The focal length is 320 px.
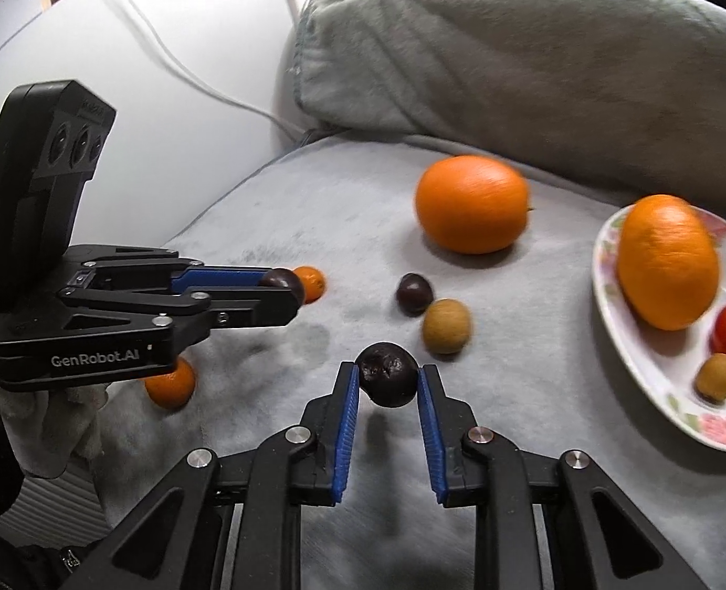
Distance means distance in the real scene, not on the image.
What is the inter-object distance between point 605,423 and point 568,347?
0.05m

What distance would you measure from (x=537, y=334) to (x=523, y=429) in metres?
0.05

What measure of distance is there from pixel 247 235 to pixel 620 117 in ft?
1.10

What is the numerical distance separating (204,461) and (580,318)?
18.2 centimetres

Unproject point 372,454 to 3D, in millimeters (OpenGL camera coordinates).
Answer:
(4, -73, -136)

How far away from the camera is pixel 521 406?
131mm

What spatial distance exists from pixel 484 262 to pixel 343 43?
1.051ft

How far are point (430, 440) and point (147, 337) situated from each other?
9.1 centimetres

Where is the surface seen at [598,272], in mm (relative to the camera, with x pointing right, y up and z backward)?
(118, 11, -132)

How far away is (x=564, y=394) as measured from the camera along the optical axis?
0.13 m

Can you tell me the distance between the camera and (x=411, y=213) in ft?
0.82

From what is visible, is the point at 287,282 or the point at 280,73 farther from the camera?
the point at 280,73

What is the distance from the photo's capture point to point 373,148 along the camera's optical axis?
0.36 metres

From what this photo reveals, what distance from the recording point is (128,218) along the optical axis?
312mm

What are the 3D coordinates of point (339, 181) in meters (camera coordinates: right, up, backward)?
(-0.025, 0.117, -0.320)

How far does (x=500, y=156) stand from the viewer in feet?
0.90

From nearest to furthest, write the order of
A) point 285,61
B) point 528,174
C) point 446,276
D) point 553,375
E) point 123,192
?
1. point 553,375
2. point 446,276
3. point 528,174
4. point 123,192
5. point 285,61

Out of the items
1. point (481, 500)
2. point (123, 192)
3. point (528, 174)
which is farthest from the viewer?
point (123, 192)

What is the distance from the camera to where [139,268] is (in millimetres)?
139

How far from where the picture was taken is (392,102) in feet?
1.06

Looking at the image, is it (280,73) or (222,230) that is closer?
(222,230)

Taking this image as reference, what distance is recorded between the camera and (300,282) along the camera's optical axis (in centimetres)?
16.3

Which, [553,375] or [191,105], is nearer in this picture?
[553,375]
